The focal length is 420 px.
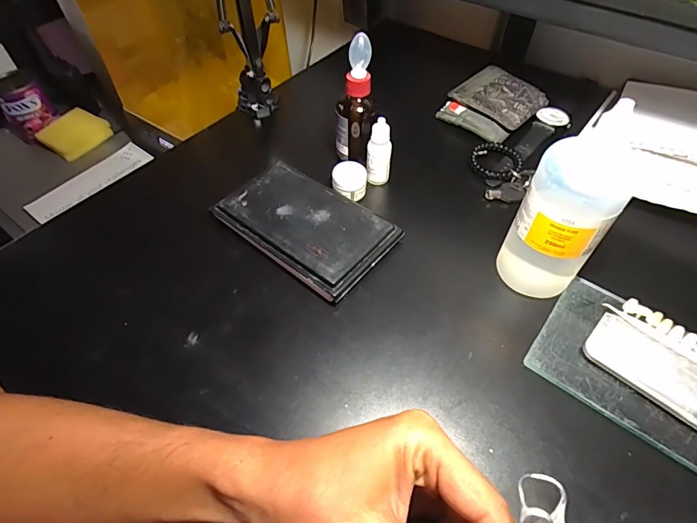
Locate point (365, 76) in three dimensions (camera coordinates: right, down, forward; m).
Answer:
(0.015, -0.170, 0.388)

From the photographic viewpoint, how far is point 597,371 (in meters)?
0.311

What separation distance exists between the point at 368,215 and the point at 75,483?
280 millimetres

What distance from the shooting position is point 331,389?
0.992 feet

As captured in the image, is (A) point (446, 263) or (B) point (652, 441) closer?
(B) point (652, 441)

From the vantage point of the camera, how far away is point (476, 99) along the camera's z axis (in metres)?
0.477

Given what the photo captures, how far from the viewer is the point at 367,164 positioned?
0.423m

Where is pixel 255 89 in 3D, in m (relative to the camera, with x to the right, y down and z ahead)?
(-0.111, -0.205, 0.500)

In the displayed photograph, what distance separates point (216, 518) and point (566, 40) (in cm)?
63.2

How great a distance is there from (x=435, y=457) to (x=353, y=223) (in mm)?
226

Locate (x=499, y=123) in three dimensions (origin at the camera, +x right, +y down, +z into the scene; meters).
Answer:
(0.164, -0.151, 0.465)

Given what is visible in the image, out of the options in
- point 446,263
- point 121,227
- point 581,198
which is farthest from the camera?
point 121,227

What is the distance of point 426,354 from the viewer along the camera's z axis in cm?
32.0

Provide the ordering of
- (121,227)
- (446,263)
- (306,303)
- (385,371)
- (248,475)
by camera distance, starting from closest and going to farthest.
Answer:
(248,475) → (385,371) → (306,303) → (446,263) → (121,227)

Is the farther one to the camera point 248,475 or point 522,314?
point 522,314

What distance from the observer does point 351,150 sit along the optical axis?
43.4cm

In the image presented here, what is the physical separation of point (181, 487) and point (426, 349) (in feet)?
0.619

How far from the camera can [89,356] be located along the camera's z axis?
1.079ft

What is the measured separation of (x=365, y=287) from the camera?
0.358 metres

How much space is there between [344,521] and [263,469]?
46 mm

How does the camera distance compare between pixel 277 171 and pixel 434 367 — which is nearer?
pixel 434 367

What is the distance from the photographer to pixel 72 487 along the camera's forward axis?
8.05 inches

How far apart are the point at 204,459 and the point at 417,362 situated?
0.166 metres
